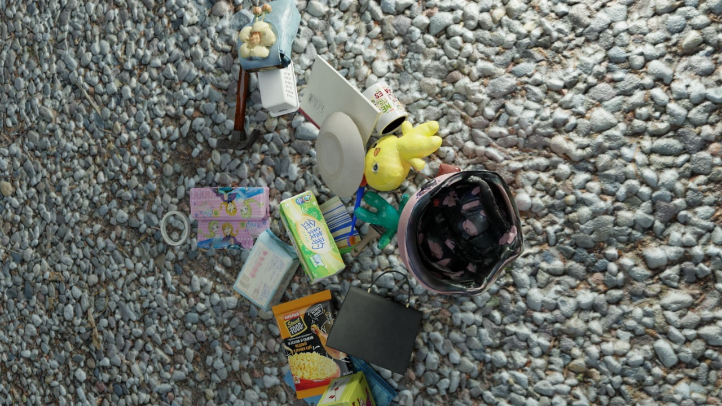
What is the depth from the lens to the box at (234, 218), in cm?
130.3
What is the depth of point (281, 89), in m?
1.203
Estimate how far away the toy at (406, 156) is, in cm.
107.8
